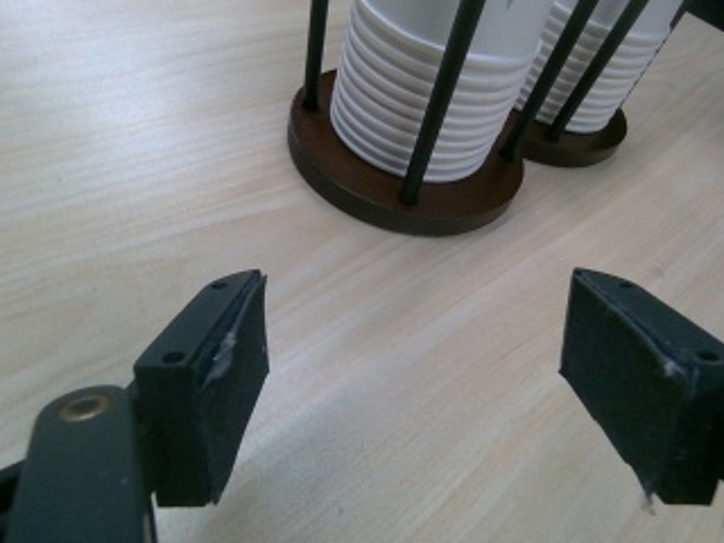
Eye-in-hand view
When you look at this picture and think about how far things are from the camera, which would you say is nearer, the point at (573, 193) or the point at (46, 141)?
Answer: point at (46, 141)
Say the depth of the point at (272, 317). I need it in centimetres. Leave out the unit.
Answer: 15.7
Does the camera see the point at (598, 295) from a shorter distance than the point at (496, 143)?
Answer: Yes.
what is distance of the point at (331, 412) to the camera
I need it in centimetres. Leave out the unit.
Answer: 14.1
Estimate depth: the point at (105, 372). I need it in centimetres. Leave out the unit.
Answer: 13.4
